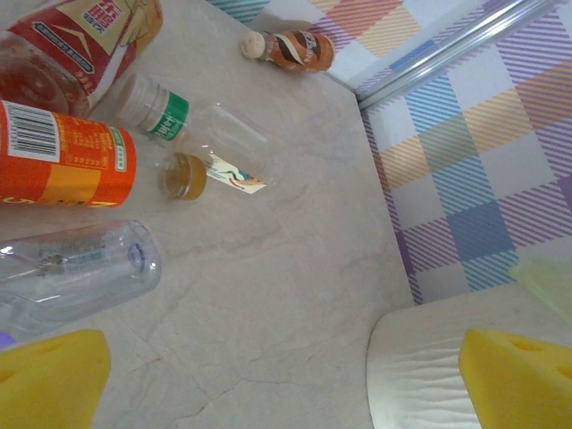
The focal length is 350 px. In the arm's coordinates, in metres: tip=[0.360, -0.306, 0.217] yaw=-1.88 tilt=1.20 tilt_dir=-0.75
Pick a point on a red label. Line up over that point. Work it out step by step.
Red label: at (71, 46)
Where the gripper would land: (43, 393)
Error right in the image: about -0.065 m, ignoring height (the point only appears right of the landing spot because of the viewpoint)
Error up in the image: about 0.188 m
Image right, in the arm's axes = (cos(yaw), sin(yaw)) = (cos(-1.88), sin(-1.88)) = (-0.304, -0.953)
Image up, in the arm's axes = (-sin(yaw), cos(yaw)) = (0.953, -0.304)
Move = error right * image right + error up * image up = -0.065 * (-0.304, -0.953) + 0.188 * (0.953, -0.304) = (0.199, 0.005) m
Target = tip + move = (0.360, -0.306) + (0.199, 0.005) = (0.559, -0.301) m
Length of the move = sqrt(0.199^2 + 0.005^2) = 0.199 m
Lined up to begin with (within 0.02 m)? 0.199 >= 0.02, so no
